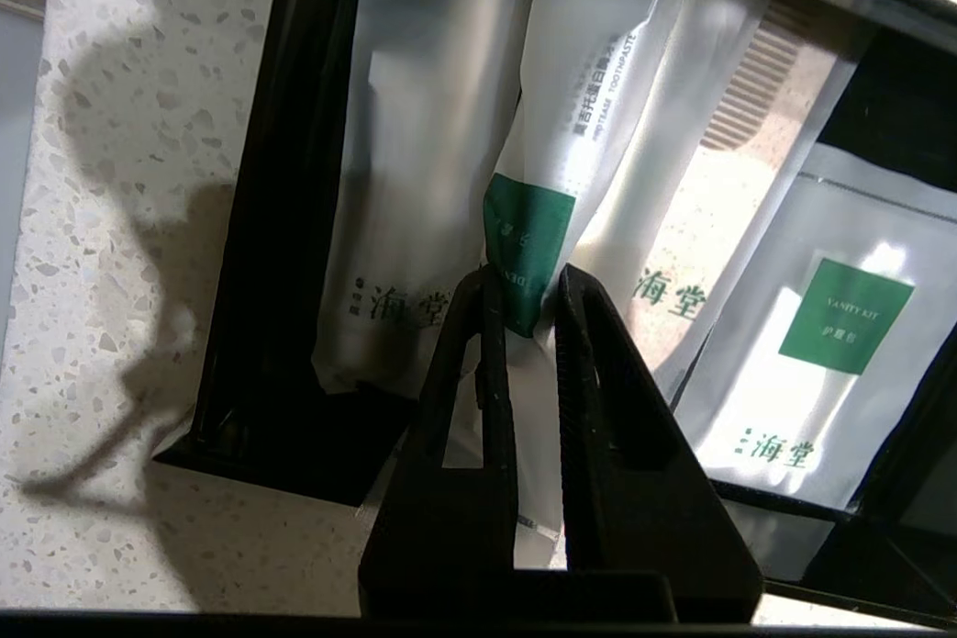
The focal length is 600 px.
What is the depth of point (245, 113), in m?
0.154
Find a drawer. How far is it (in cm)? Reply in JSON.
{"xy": [276, 206], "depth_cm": 13.3}
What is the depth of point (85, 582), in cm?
19.2
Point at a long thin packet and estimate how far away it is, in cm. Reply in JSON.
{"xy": [569, 116], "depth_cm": 11.4}
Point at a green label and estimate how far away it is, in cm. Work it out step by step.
Location: (836, 343)
Opposite edges: (824, 367), (867, 272)
Span in the image = sqrt((867 - 824)**2 + (367 - 272)**2) = 104 px
True span ~ 2.8 cm
Depth = focal length * true span / span in the image = 600 * 2.8 / 104 = 16.2 cm
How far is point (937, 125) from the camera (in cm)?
15.1
